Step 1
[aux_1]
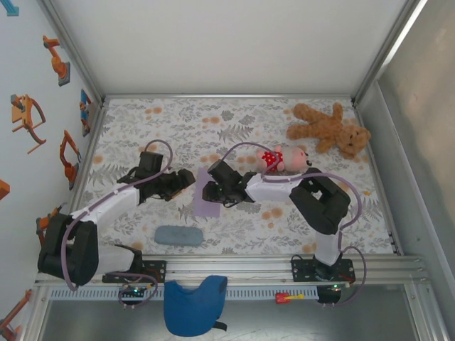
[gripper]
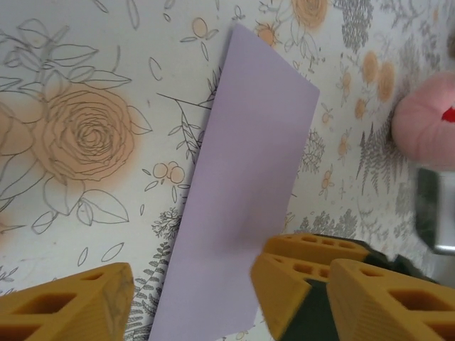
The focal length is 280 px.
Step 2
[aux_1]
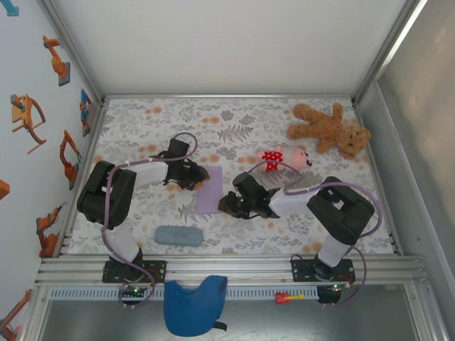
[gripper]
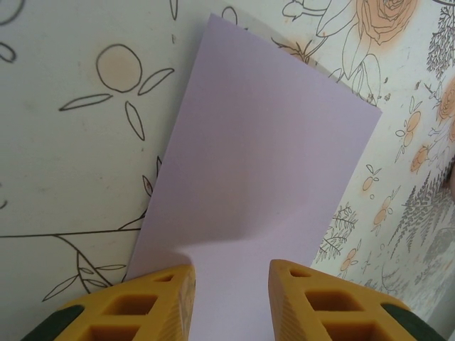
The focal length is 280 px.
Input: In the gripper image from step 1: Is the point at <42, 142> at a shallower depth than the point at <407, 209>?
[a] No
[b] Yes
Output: [b] Yes
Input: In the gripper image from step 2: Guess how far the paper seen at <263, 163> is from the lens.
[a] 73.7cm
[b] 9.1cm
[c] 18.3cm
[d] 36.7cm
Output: [b] 9.1cm
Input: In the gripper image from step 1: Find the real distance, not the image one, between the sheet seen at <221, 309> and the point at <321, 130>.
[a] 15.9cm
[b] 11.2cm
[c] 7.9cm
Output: [a] 15.9cm
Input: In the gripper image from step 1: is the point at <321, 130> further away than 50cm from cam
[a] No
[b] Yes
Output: [a] No
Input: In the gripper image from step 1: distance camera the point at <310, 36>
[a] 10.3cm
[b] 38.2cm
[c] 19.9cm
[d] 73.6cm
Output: [c] 19.9cm
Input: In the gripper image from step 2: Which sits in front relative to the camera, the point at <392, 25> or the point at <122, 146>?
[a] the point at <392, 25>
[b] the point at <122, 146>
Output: [b] the point at <122, 146>
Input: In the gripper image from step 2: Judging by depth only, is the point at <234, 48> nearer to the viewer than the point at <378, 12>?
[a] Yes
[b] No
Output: [a] Yes
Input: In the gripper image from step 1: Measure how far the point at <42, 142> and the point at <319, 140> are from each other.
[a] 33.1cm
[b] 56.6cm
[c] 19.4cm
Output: [c] 19.4cm
